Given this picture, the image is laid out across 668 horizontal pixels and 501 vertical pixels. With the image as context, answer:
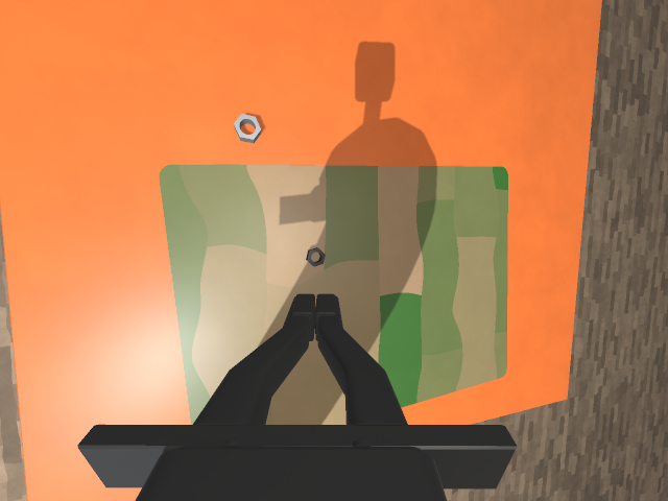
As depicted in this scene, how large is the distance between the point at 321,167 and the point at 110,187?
0.173 meters

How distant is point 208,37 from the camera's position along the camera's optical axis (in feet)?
0.679

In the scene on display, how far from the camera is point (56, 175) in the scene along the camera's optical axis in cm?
18.6

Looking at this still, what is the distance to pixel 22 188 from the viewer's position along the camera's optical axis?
181 millimetres

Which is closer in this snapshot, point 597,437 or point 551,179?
point 551,179

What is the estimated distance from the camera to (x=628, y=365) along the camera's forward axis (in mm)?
1544

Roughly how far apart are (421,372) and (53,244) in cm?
36.3

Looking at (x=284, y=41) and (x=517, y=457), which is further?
(x=517, y=457)

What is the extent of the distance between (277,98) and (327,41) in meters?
0.075

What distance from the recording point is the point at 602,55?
1270 mm

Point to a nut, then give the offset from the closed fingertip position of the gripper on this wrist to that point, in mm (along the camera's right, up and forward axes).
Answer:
(251, 121), offset (-62, 142, 80)

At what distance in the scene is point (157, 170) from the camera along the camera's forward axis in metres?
0.204

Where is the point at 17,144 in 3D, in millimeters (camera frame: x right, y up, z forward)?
(-227, 76, 179)

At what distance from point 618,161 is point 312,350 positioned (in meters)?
2.022

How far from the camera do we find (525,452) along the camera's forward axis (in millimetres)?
1336

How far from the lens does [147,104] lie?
199 millimetres

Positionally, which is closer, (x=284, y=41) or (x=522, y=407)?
(x=284, y=41)

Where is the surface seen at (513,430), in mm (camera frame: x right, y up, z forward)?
(929, -934, 1295)
